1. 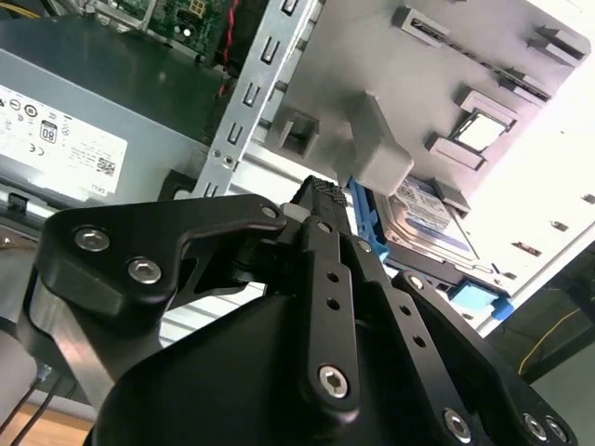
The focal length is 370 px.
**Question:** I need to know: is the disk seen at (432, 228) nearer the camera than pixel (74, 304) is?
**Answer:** No

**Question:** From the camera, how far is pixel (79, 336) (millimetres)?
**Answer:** 68 mm

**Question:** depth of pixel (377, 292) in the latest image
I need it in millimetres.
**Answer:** 99 mm

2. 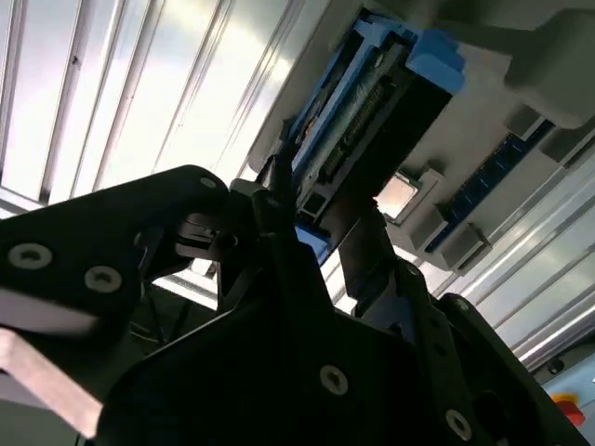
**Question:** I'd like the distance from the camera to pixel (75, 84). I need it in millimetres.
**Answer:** 288 mm

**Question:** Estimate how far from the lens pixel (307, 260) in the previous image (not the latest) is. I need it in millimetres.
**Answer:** 96 mm

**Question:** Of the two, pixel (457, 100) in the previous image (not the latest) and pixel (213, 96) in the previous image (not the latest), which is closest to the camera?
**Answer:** Pixel (213, 96) in the previous image (not the latest)

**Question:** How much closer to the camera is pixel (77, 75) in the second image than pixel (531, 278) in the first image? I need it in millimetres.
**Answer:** 165 mm

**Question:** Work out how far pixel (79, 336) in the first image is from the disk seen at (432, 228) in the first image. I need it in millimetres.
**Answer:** 262 mm

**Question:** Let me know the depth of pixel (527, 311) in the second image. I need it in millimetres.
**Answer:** 390 mm

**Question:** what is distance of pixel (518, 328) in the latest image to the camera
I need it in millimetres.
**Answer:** 404 mm

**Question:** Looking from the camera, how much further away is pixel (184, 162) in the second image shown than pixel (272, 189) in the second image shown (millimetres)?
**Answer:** 193 mm

